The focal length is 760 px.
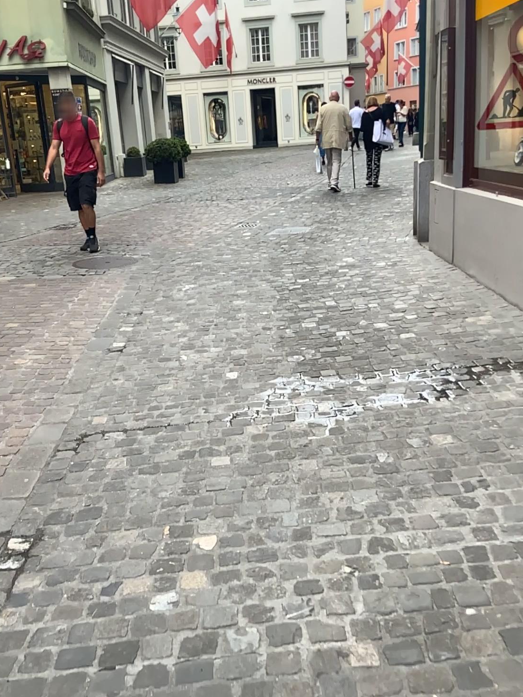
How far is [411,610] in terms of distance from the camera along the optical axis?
6.89 ft

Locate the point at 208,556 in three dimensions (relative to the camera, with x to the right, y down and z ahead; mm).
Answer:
(-176, 685, 2464)

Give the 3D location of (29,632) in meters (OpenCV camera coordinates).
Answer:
(-0.67, 0.82, 2.17)

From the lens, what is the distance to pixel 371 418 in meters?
3.43

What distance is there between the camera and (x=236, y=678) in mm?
1904

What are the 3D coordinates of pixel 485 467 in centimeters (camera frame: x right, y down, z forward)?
(85, 45, 286)

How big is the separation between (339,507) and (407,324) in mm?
2336

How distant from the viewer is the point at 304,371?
163 inches

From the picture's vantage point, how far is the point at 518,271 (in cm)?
489

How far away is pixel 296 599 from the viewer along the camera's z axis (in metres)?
2.20

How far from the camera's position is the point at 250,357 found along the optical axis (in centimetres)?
447

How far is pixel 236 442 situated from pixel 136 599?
114 cm

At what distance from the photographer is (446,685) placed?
5.93 ft

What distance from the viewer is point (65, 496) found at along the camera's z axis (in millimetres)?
2985

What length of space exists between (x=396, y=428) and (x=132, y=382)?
161 centimetres
